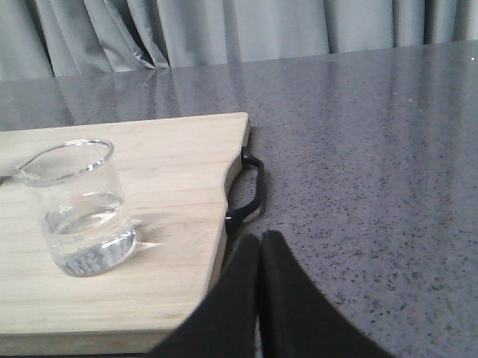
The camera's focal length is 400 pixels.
Q1. Would the gripper still be short of the black handle after advancing 60 millimetres in the direction it points? Return JSON.
A1. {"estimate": true}

Q2. Determine if the black handle is positioned left of the end effector. Return JSON.
A2. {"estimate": true}

